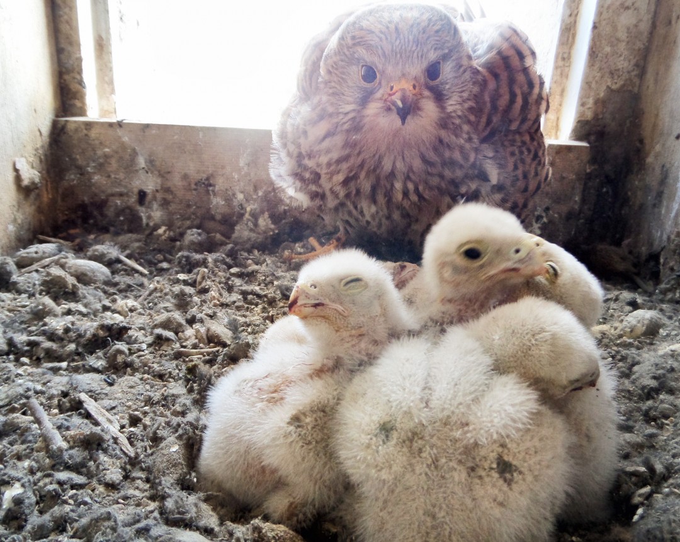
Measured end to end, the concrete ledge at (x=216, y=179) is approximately 35 cm.
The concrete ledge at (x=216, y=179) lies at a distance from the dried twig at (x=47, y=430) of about 25 cm.
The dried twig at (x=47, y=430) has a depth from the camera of 30 cm.
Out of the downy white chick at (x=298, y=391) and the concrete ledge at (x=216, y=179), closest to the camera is the downy white chick.
